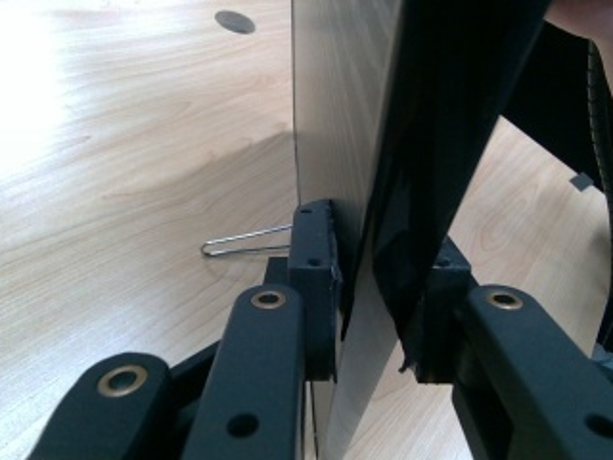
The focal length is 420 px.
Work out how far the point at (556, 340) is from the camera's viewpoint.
Roughly 6.4 cm.
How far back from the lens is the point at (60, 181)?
Roughly 29.3 cm.
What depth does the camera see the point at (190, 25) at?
Roughly 46.4 cm.
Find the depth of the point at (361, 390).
Roughly 10.8 cm.
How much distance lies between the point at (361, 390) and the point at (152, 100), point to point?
Roughly 34.2 cm.
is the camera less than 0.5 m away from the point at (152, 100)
Yes.
